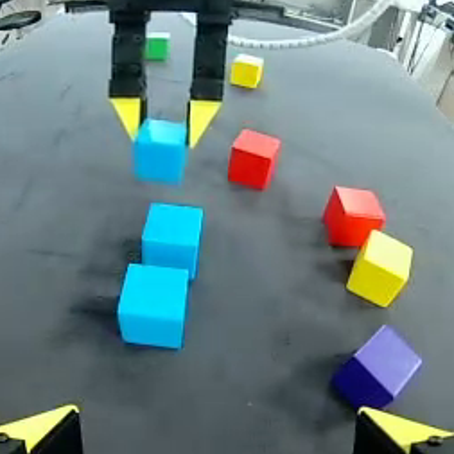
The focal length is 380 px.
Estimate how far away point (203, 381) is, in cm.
18.3
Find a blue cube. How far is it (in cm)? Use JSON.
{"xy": [153, 298], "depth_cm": 17.5}
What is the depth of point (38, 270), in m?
0.212
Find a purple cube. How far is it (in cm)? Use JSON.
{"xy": [372, 379], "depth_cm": 16.4}
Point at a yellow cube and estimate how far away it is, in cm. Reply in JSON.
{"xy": [381, 271], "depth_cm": 20.7}
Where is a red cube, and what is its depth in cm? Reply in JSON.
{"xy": [352, 214], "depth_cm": 23.1}
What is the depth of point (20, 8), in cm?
231.5
